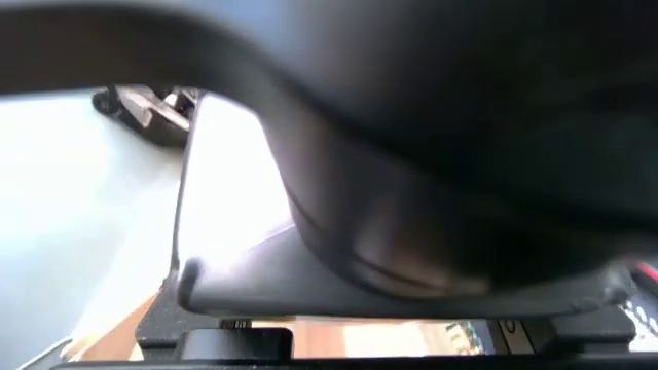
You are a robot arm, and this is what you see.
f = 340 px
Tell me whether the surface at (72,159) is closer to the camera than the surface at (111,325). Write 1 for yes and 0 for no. 0
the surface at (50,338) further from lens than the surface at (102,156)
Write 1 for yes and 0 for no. 0
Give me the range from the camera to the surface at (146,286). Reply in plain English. I'd estimate 32.6 inches.
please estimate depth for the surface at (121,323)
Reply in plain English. 33.0 inches.
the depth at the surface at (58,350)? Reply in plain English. 36.4 inches, roughly.
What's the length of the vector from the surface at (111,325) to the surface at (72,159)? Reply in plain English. Looks like 20.4 inches.
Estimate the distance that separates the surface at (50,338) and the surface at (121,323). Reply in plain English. Around 11.7 inches, point to point.
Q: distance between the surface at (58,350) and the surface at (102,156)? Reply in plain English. roughly 23.0 inches
